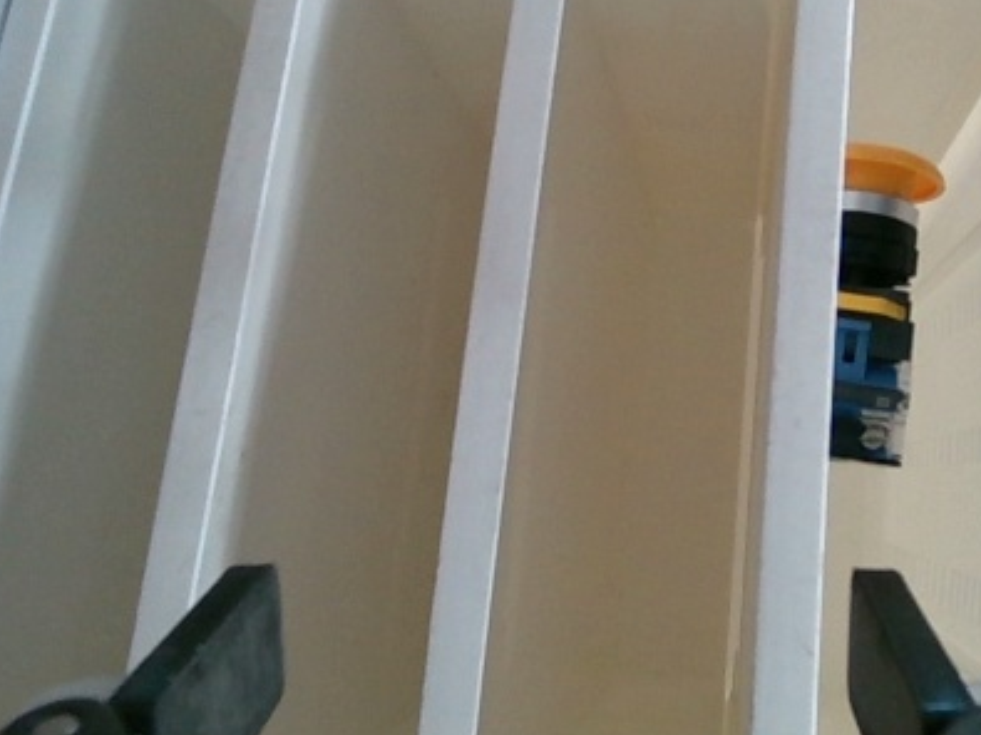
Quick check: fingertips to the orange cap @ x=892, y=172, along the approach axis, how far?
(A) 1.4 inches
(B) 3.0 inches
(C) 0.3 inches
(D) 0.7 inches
B
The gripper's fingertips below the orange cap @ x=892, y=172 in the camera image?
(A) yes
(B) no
A
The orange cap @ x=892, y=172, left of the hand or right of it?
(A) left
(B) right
B
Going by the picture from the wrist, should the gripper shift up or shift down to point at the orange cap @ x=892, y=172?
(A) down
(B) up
B
